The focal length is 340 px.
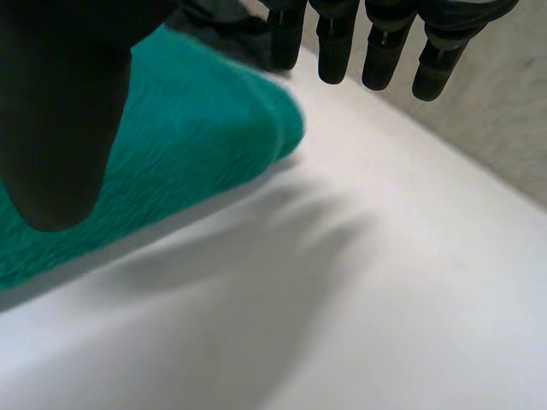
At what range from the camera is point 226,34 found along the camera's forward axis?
43.7cm

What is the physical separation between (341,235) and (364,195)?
0.069 metres

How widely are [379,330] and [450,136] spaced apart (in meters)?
0.486

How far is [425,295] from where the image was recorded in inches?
8.40

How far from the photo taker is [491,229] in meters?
0.342

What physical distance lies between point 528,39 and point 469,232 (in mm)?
345

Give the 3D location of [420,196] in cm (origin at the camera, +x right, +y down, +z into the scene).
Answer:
(14.8, -0.6, 33.0)

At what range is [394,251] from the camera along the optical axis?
0.236 metres

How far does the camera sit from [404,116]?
0.592 meters

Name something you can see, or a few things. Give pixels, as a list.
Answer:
- towel (197, 145)

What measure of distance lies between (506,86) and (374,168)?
0.325 meters

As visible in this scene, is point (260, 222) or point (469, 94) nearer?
point (260, 222)

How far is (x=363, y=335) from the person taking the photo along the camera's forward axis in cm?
17.0

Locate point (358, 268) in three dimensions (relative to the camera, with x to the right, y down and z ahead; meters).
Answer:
(0.054, 0.041, 0.207)

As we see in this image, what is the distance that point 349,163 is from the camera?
31.7 cm

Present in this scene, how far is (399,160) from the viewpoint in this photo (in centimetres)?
38.5

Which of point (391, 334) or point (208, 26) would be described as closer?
point (391, 334)

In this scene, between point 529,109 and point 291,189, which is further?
point 529,109
